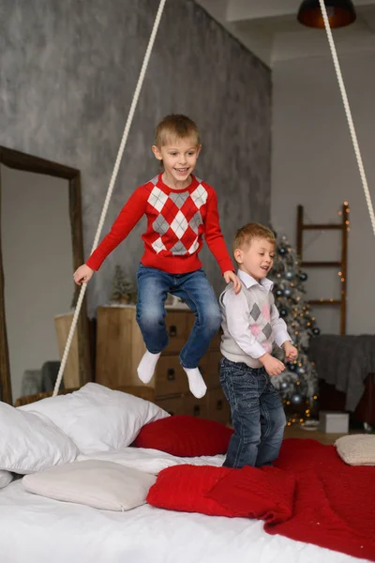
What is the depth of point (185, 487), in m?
2.572
